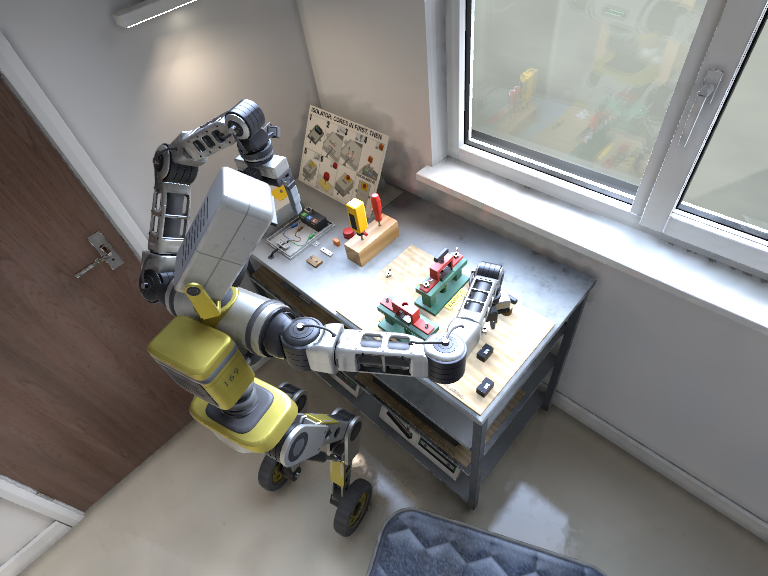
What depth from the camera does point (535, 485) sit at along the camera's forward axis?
1.811 m

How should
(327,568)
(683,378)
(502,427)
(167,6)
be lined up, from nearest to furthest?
(167,6) < (683,378) < (502,427) < (327,568)

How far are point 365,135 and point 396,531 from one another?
4.641 ft

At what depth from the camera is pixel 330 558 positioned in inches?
68.15

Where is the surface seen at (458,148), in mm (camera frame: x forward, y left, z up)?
(1596, -260, 488)

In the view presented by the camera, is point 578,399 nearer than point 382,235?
No

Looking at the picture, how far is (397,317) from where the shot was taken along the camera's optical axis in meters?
1.256

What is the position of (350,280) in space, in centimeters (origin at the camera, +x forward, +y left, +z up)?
(150.4, 11.0, 2.5)

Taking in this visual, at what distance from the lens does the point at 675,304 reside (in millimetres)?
1268

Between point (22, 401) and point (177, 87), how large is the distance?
3.801 feet

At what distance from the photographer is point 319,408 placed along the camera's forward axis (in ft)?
7.032

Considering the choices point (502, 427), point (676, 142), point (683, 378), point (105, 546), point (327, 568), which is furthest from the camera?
point (105, 546)

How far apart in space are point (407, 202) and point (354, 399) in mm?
933

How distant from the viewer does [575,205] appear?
1403 millimetres

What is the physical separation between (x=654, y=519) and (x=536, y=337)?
1.013 meters

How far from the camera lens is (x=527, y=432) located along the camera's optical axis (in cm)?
195.2

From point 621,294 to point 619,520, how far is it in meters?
0.916

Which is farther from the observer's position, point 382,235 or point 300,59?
point 300,59

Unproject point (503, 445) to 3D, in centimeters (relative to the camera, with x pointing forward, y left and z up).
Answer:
(186.9, -48.9, -64.4)

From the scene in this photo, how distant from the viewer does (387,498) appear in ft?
6.058

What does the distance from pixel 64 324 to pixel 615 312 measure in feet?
5.875

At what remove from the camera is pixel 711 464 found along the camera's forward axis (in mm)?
1570
